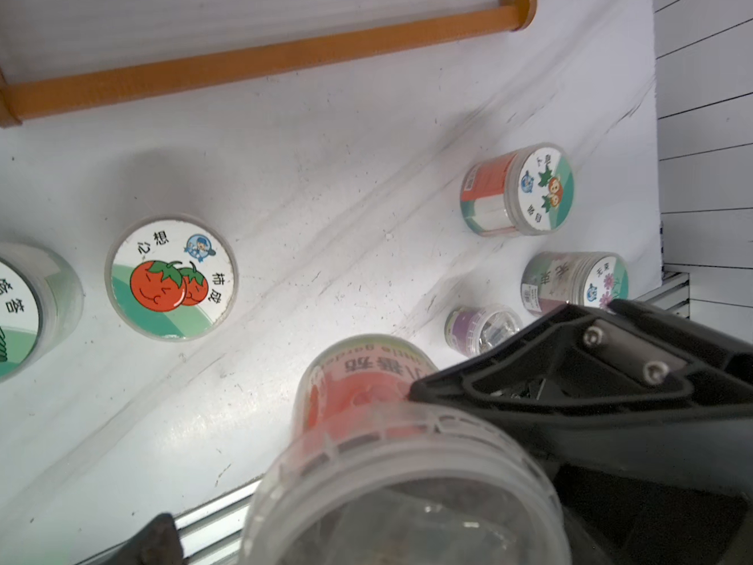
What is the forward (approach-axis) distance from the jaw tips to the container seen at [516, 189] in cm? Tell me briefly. The container seen at [516, 189]: 31.6 centimeters.
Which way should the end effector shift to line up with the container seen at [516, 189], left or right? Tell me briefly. That's right.
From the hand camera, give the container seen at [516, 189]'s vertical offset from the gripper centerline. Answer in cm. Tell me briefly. Target offset 1.7 centimeters up.
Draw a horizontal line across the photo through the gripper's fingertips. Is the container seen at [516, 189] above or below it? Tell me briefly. In the photo, the container seen at [516, 189] is above the gripper's fingertips.
